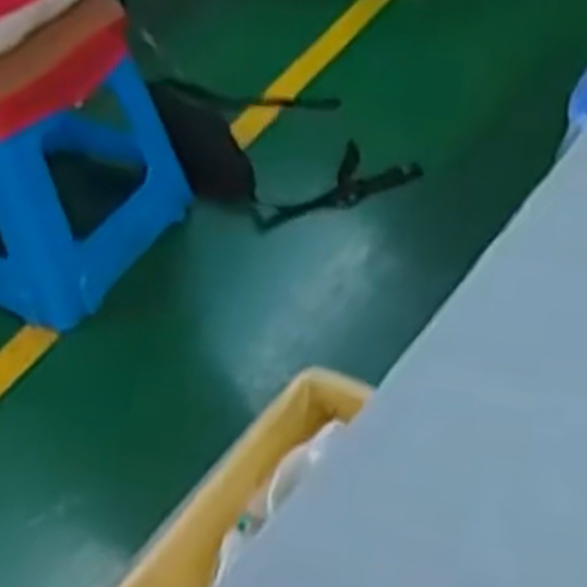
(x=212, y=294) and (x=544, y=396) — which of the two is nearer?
(x=544, y=396)

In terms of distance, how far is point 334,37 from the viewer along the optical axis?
7.021ft

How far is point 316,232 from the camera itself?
1.785 metres

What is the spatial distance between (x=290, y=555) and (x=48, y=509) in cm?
100.8

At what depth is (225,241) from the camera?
179.0 centimetres

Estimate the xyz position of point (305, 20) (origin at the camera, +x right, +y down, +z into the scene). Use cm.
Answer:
(2.5, -56.4, 221.9)

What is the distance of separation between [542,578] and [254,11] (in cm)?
191.1

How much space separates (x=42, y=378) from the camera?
1.618 meters

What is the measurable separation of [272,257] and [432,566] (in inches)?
49.36

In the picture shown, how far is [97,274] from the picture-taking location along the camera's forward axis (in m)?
1.693

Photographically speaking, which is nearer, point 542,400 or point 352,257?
point 542,400

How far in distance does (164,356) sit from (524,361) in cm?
107.9

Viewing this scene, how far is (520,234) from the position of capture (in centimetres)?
66.4

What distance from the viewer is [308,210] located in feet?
5.925

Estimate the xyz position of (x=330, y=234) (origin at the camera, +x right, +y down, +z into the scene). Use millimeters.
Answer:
(62, -98, 1780)

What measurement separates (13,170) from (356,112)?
635mm

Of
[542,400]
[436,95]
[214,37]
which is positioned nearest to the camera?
[542,400]

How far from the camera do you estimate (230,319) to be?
1.679 m

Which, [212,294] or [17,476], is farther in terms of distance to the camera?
[212,294]

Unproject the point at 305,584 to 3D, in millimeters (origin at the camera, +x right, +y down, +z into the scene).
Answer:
(6, 140, 534)

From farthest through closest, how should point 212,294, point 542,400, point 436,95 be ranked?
point 436,95
point 212,294
point 542,400

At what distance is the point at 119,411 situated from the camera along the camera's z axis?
1.578 m

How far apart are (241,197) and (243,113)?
8.10 inches
